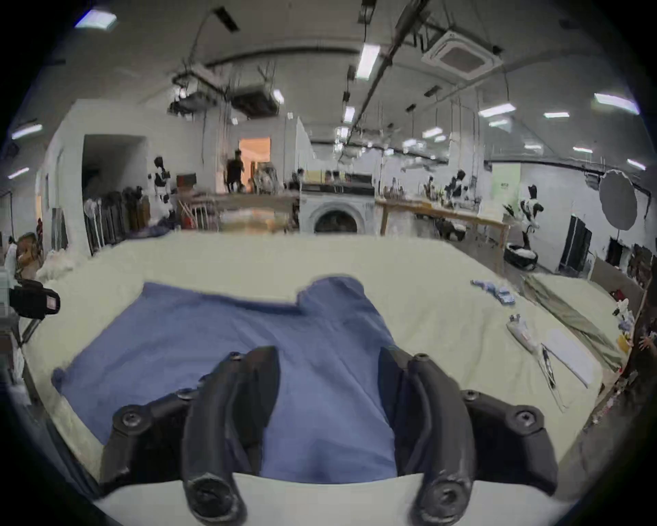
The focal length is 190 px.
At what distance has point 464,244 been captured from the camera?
3.57 meters

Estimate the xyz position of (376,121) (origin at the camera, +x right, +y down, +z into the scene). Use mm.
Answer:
(2083, -6168, 6894)

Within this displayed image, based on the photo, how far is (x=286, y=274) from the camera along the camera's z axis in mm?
583

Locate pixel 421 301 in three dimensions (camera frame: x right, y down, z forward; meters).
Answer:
(0.245, 0.101, 0.470)

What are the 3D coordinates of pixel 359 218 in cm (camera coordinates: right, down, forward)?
(24.8, -35.0, 150.6)

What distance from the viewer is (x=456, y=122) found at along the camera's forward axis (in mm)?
4433

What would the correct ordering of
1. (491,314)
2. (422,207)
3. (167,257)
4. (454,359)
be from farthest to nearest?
(422,207)
(167,257)
(491,314)
(454,359)

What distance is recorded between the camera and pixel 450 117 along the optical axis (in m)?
4.66

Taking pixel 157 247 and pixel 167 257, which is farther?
pixel 157 247

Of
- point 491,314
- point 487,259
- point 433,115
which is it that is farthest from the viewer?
point 433,115

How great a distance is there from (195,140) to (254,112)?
2040mm

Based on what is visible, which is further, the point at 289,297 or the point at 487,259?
the point at 487,259

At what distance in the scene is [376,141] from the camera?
23.691ft

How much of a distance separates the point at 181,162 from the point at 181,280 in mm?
5936

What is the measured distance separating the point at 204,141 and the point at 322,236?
632.2 centimetres

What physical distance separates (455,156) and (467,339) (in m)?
7.10

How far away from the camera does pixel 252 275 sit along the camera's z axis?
0.56m

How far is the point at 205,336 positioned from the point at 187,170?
20.718 feet

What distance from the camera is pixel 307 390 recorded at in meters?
0.24

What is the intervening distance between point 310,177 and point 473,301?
750.1 centimetres

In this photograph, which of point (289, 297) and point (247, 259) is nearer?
point (289, 297)

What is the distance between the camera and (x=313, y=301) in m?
0.42

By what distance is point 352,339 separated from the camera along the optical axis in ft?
1.12
